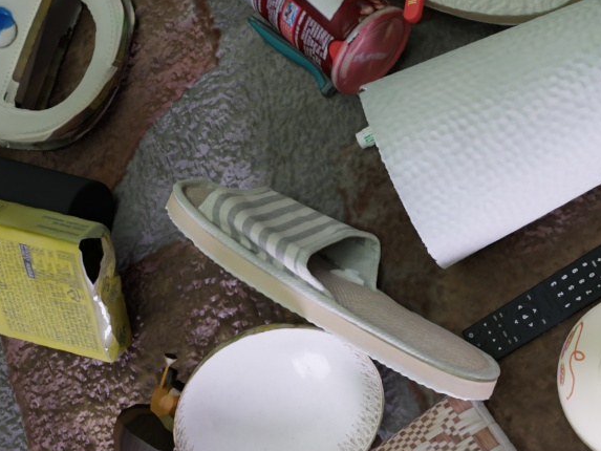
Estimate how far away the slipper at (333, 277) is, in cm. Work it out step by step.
Edge pixels: (176, 182), (499, 372)
Actual span parallel to the image plane ≈ 25.8 cm
Apparent span = √((499 - 176)² + (372 - 182)²) = 375 px
Focal length ≈ 960 px
Depth = focal length × actual span / apparent span = 960 × 25.8 / 375 = 66.0 cm
